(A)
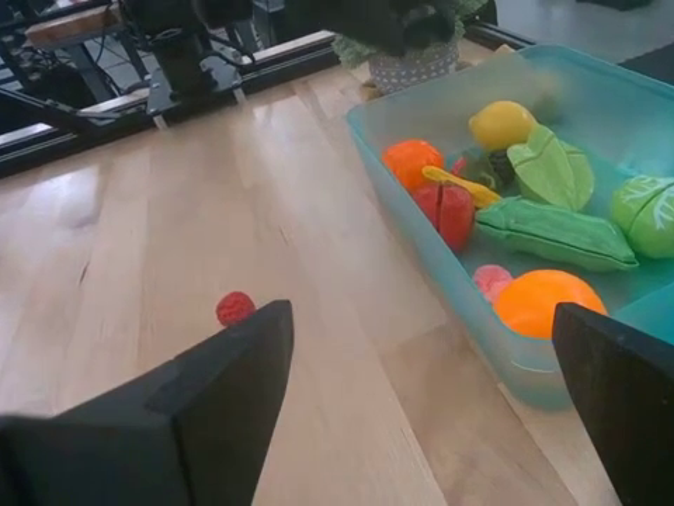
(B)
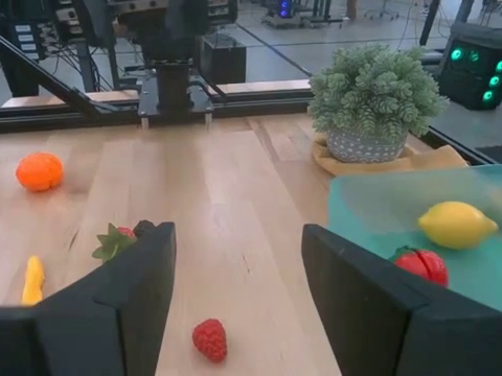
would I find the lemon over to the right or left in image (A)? right
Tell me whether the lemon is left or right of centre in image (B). right
